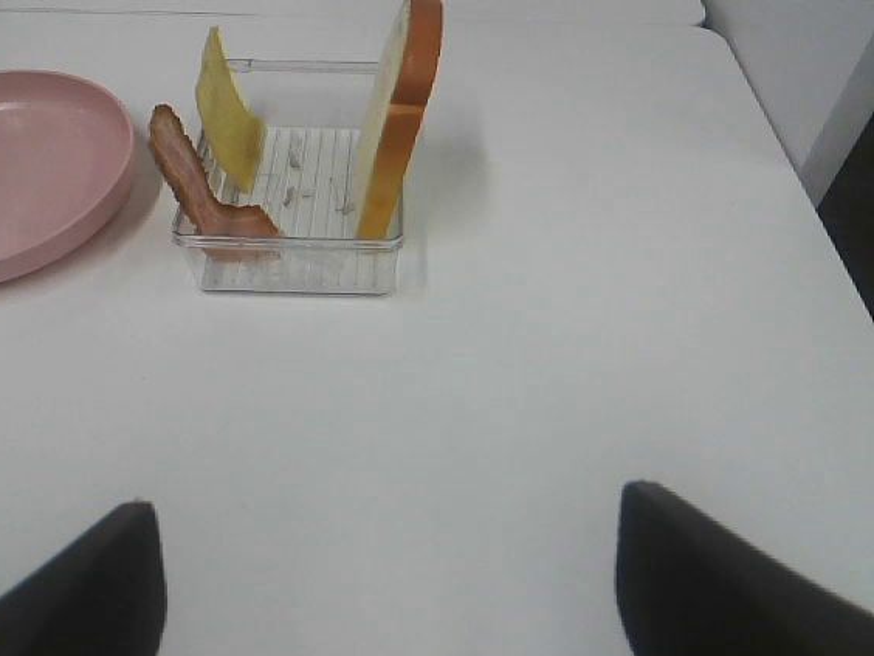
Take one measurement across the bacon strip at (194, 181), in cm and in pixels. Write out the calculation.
Real size: about 7.8 cm
Endpoints: (148, 130), (244, 236)
Apparent size = sqrt((244 - 148)^2 + (236 - 130)^2) = 143 px
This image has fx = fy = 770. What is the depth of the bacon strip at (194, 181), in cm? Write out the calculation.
Depth = focal length * real size / apparent size = 770 * 7.8 / 143 = 42.0 cm
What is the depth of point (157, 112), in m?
0.43
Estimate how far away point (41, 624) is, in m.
0.08
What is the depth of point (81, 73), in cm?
62.5
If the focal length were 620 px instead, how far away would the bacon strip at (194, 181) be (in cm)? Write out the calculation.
Depth = focal length * real size / apparent size = 620 * 7.8 / 143 = 33.8 cm
